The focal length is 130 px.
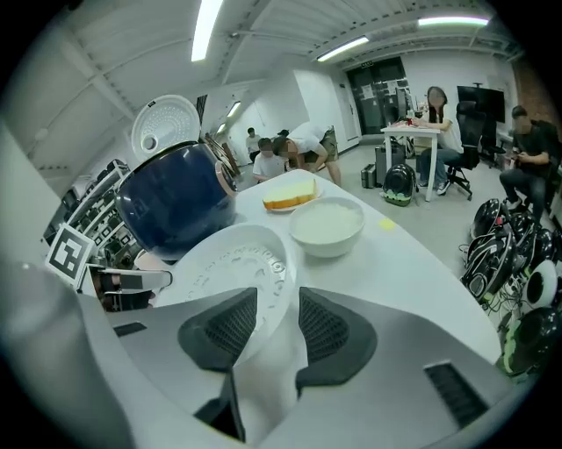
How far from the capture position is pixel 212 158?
0.862 ft

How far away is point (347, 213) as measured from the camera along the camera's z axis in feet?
0.551

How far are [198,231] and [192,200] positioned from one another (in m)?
0.061

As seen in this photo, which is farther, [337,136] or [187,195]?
[337,136]

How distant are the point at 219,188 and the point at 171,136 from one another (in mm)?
329

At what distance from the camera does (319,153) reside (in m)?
1.344

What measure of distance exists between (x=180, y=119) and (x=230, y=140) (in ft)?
20.220

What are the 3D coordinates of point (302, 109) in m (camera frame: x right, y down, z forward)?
(0.545, -2.565, 2.443)

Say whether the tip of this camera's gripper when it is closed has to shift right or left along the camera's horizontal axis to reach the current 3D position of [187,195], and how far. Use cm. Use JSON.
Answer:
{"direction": "left", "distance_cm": 15.9}

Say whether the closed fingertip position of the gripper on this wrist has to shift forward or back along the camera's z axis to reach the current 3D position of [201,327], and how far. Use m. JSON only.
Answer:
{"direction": "back", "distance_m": 0.056}

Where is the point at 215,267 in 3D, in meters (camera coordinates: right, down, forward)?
(-0.093, 0.066, 0.180)

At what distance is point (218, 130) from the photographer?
15.415 ft

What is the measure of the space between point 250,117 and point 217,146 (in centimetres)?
192.3

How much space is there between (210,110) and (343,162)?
4611 millimetres

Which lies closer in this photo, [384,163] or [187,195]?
[187,195]

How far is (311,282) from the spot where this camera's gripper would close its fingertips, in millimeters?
60

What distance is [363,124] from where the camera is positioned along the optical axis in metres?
3.364

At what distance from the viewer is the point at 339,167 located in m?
2.625

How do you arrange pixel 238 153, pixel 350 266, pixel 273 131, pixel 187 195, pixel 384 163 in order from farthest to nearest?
1. pixel 238 153
2. pixel 273 131
3. pixel 384 163
4. pixel 187 195
5. pixel 350 266

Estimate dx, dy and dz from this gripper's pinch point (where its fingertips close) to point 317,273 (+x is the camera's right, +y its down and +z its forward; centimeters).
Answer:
(5.4, 0.9, 4.5)

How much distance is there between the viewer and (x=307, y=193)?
0.270m

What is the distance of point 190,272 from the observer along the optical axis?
0.562 ft

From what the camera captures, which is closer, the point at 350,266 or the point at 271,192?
the point at 350,266

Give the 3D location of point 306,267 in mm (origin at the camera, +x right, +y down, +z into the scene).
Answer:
(36, 58, 162)

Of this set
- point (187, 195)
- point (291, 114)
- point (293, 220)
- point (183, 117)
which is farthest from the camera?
point (291, 114)

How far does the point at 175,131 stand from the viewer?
0.327 meters

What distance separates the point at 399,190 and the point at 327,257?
151.1 centimetres
